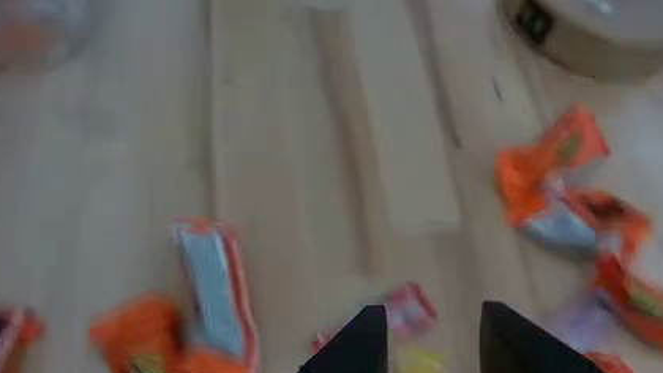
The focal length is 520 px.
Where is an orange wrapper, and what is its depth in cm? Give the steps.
Pixel: (660, 315)
Endpoints: (634, 332), (662, 290)
Apparent span = sqrt((662 - 634)^2 + (332 - 290)^2) = 50 px
Physical span ≈ 2.6 cm
Distance from the camera = focal length * physical span / apparent span = 520 * 2.6 / 50 = 27.0 cm
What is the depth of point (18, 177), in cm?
26.2
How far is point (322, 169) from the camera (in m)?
0.291
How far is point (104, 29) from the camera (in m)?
0.316
